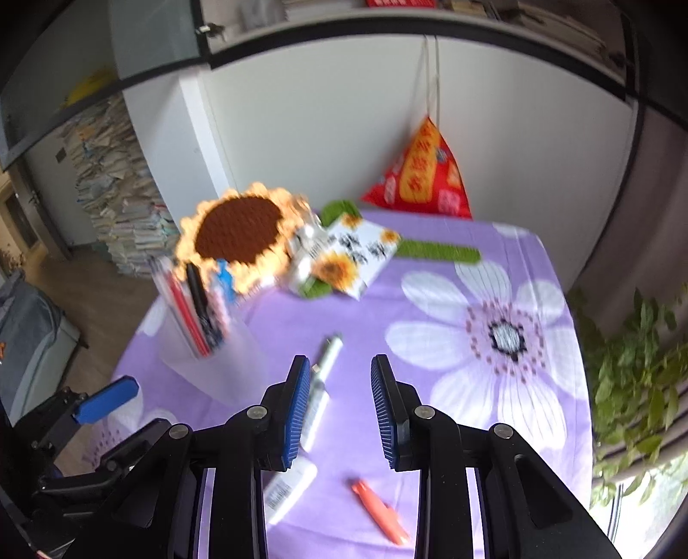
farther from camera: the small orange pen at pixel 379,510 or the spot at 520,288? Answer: The spot at 520,288 is deeper.
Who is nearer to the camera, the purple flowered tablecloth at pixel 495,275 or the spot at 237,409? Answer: The spot at 237,409 is closest.
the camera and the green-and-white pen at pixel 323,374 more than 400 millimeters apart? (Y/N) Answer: N.
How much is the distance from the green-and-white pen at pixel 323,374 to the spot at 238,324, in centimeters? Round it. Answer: That's roughly 9 centimeters.
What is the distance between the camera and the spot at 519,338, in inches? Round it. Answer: Estimated at 10 inches.
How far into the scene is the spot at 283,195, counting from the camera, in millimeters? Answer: 382 millimeters.
